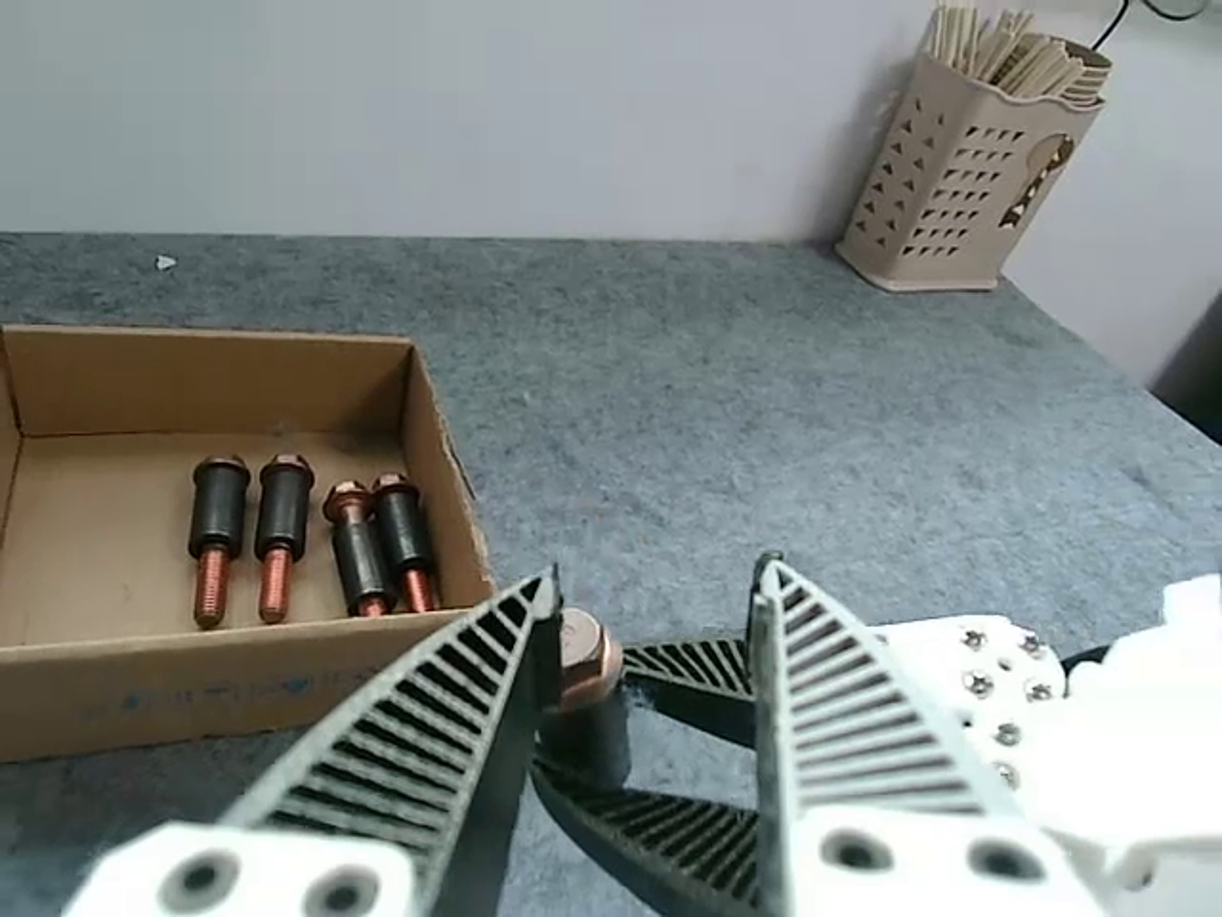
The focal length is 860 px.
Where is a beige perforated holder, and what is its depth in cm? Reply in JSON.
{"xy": [965, 163], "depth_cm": 62.0}
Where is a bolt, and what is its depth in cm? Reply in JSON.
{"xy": [583, 660], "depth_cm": 15.4}
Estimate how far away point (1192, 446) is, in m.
0.61
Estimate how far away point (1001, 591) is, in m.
0.43
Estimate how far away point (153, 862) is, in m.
0.07
